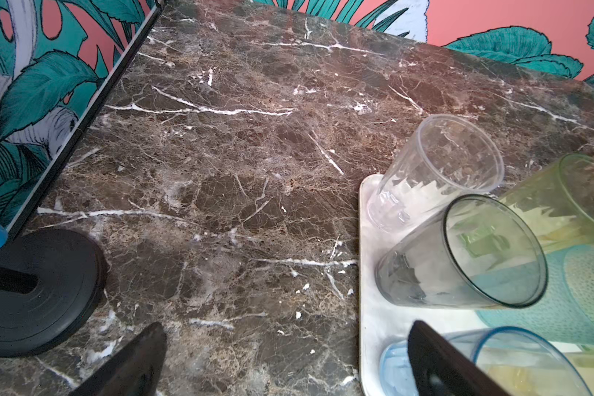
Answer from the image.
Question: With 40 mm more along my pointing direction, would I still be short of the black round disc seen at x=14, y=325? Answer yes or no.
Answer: Yes

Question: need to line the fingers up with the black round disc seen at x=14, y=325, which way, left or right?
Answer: Left

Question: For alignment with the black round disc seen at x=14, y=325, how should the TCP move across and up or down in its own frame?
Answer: 249 mm left, then 115 mm down

